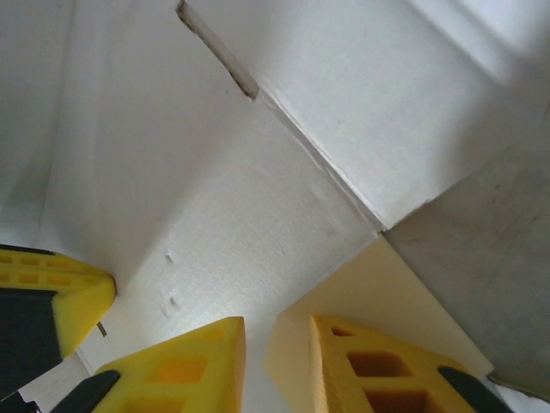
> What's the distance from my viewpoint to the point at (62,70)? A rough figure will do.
16 cm
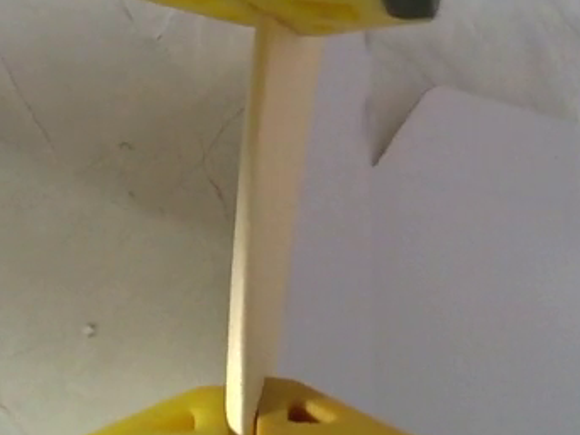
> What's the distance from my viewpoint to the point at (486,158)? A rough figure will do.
29 cm
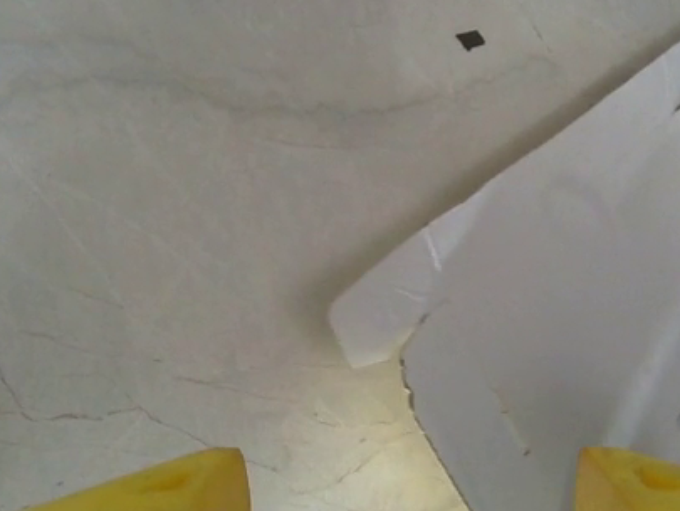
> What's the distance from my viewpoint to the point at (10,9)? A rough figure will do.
23 cm
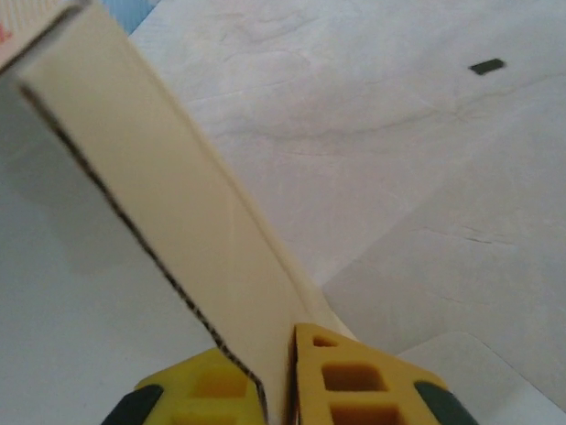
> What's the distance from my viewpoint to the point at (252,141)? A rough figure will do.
25 cm
